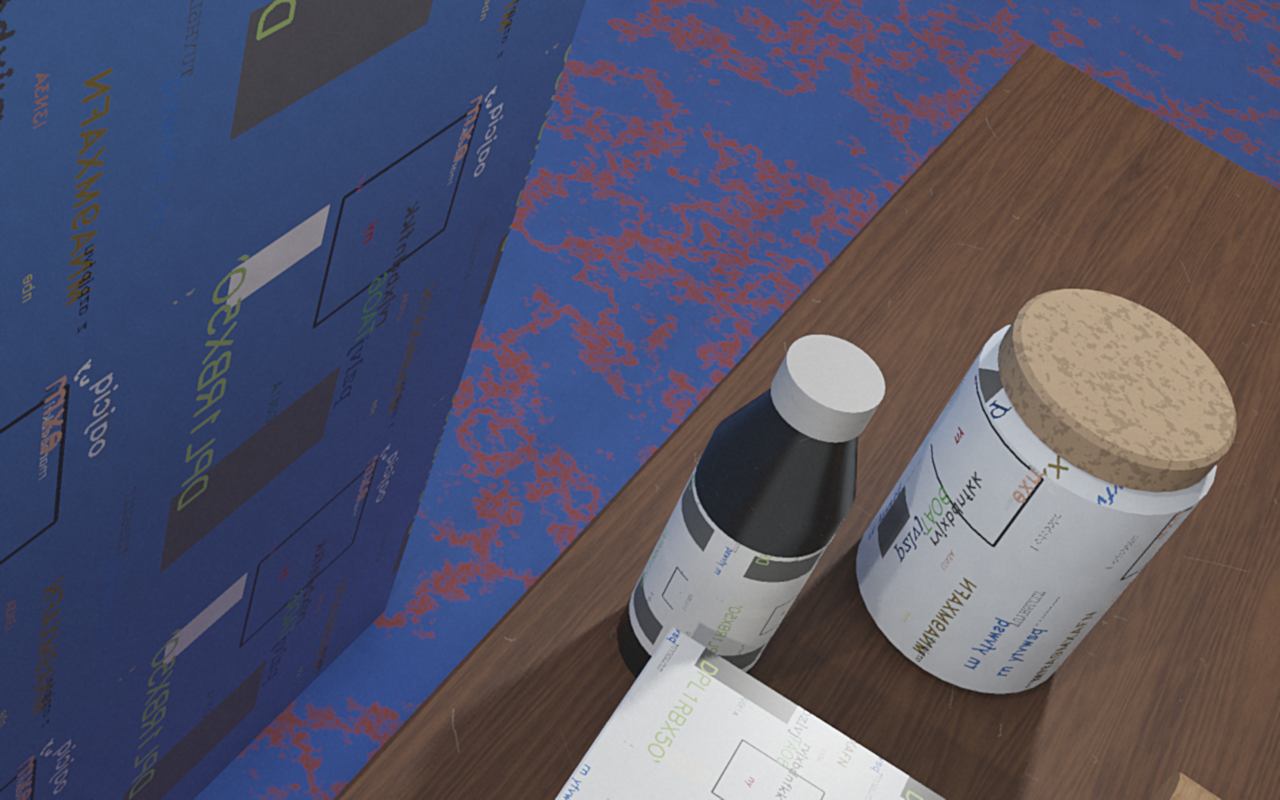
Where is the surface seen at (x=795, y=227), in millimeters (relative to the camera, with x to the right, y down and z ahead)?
(202, -224, 2161)

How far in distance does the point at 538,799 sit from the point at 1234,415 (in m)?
0.253

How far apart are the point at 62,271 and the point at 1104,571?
45.9cm

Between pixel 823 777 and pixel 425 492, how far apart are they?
1.231 m

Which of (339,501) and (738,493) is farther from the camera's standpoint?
(339,501)

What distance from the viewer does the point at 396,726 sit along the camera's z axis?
148.6 centimetres

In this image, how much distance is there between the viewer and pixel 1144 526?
525 millimetres

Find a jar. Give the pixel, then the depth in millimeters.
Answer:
(1044, 489), 521 millimeters

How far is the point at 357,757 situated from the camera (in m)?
1.453

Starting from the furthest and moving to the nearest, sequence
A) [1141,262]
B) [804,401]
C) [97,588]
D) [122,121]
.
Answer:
[97,588] > [1141,262] > [122,121] > [804,401]

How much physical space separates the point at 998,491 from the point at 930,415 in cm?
16.0

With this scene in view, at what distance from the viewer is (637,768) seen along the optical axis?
459 mm

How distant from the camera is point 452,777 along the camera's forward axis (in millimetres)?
510

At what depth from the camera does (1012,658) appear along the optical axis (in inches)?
22.62

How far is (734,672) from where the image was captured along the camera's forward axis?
49.2cm

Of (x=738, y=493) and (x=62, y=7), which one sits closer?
(x=738, y=493)

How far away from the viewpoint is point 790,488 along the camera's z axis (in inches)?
18.98

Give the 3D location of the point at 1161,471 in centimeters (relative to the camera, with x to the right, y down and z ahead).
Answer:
(16.0, 2.2, 51.0)
